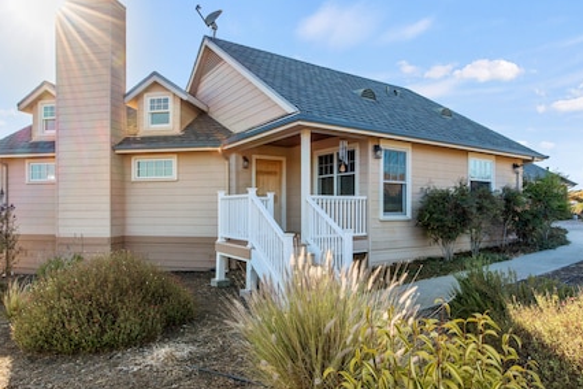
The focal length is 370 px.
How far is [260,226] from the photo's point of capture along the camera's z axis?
7425mm

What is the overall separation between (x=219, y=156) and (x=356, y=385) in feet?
31.1

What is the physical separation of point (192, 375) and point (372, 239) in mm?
6243

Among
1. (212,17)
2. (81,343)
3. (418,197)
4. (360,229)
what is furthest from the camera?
(212,17)

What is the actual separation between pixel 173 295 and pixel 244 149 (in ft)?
17.9

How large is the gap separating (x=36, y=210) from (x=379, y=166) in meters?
10.7

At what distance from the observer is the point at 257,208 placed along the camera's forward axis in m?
7.55

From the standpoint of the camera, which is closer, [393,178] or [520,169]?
[393,178]

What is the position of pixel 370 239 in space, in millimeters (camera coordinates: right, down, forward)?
(1954, 1115, 9223)

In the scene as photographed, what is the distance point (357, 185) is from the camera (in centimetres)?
929

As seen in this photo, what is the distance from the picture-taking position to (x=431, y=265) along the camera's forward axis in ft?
31.6

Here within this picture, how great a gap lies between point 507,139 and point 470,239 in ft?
18.3

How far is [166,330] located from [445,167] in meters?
8.91

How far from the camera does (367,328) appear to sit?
7.77 feet

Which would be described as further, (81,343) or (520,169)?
(520,169)

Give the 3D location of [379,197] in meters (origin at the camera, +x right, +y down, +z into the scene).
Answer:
(2.23, 0.10, 9.43)

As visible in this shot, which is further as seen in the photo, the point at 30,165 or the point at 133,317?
the point at 30,165

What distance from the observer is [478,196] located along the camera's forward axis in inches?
402

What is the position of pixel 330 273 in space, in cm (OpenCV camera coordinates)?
(34, 68, 319)

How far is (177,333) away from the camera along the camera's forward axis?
18.1 ft

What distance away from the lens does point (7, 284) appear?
9.43 m

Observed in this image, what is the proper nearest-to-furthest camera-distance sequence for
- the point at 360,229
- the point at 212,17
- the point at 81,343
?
the point at 81,343 < the point at 360,229 < the point at 212,17

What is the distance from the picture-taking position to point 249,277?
7.81m
